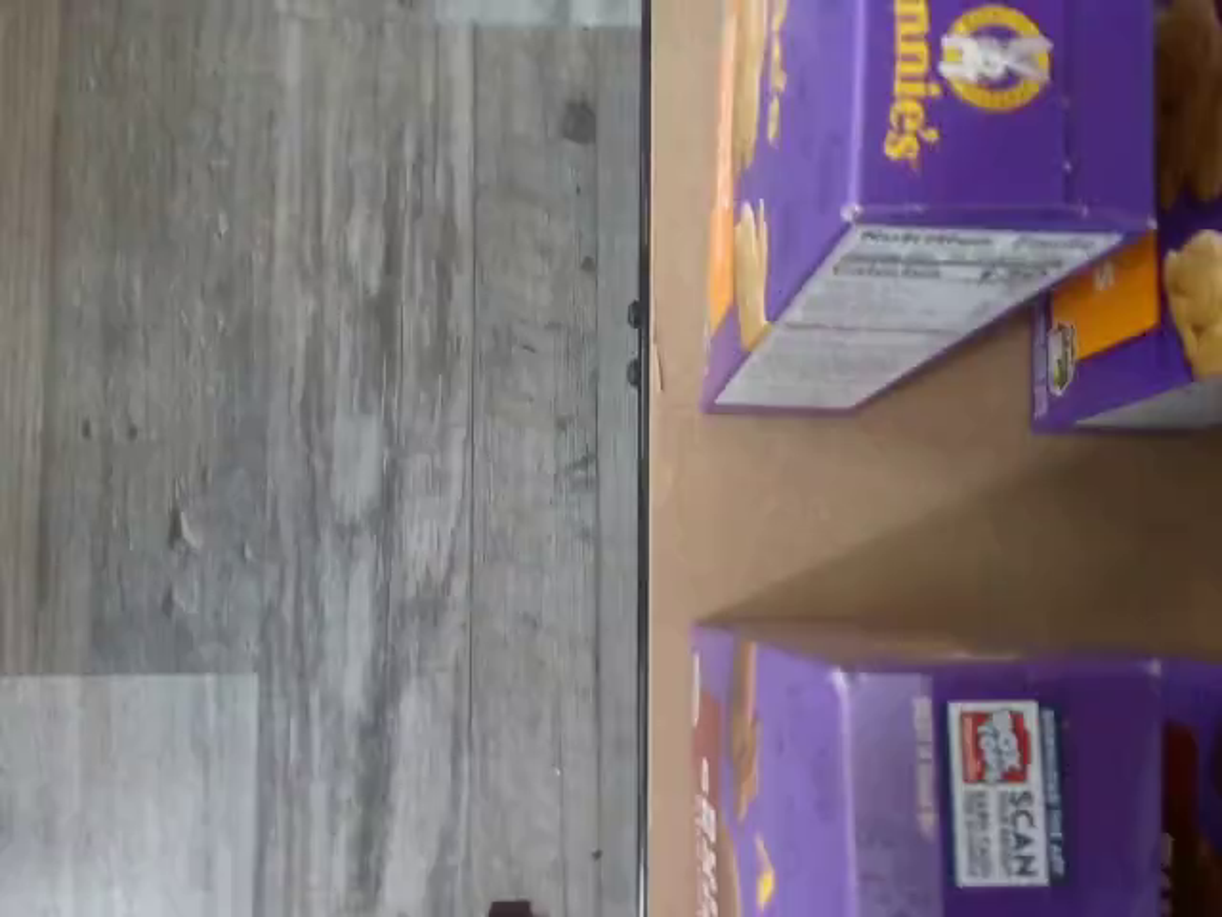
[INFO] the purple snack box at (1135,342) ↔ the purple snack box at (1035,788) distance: 18 centimetres
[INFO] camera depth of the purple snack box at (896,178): 17 centimetres
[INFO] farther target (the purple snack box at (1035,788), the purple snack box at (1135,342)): the purple snack box at (1135,342)
